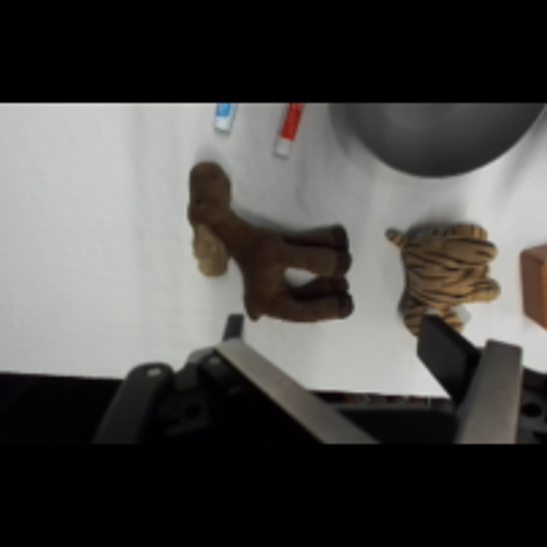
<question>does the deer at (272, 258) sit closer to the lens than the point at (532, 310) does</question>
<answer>yes</answer>
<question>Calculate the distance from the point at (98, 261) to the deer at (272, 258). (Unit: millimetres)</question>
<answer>about 226 mm</answer>
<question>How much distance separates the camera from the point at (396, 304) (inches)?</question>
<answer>about 16 in</answer>
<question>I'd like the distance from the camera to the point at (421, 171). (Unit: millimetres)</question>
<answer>about 307 mm</answer>
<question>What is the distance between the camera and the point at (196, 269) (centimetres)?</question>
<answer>about 41 cm</answer>
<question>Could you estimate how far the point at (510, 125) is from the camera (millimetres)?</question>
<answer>about 303 mm</answer>
